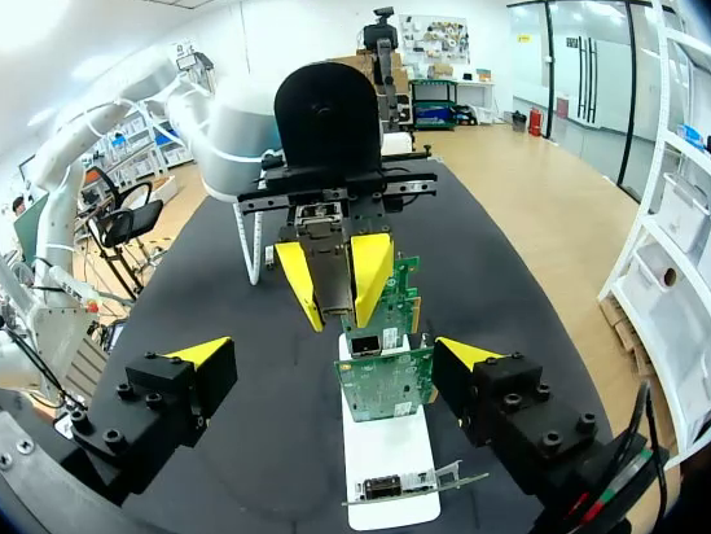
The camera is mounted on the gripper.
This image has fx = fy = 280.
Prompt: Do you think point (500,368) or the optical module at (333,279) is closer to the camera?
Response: point (500,368)

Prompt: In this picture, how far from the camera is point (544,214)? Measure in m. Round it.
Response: 1.70

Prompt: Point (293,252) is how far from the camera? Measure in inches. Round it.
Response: 6

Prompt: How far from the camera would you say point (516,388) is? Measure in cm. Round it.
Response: 7

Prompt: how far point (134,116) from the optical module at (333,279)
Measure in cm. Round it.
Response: 529

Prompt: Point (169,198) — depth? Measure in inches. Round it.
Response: 106

